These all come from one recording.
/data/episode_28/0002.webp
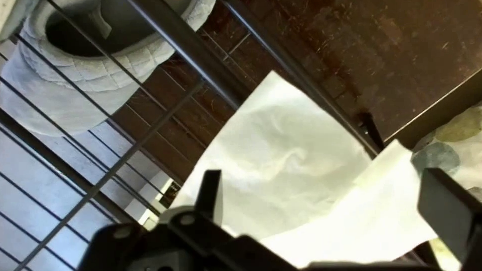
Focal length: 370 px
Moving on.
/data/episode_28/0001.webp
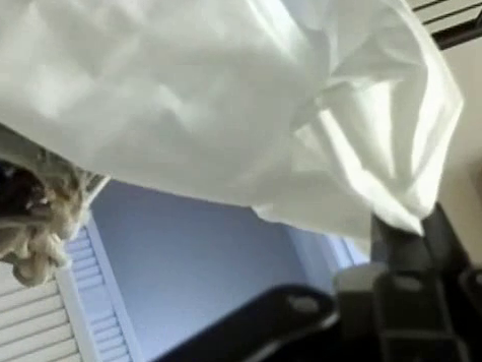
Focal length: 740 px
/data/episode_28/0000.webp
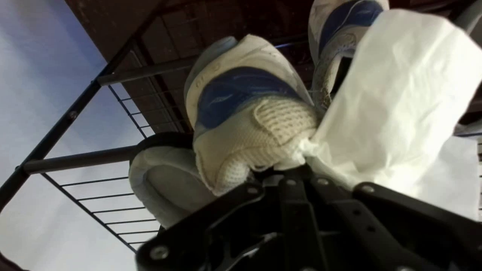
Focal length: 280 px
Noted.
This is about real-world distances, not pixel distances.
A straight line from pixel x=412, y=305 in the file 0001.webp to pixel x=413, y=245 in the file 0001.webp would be 2.5 cm long.
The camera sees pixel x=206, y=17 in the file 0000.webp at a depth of 49.9 cm.
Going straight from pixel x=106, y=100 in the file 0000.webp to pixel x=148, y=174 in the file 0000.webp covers 75.0 cm.
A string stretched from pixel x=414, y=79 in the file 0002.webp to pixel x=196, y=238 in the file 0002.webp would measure 47.4 cm.
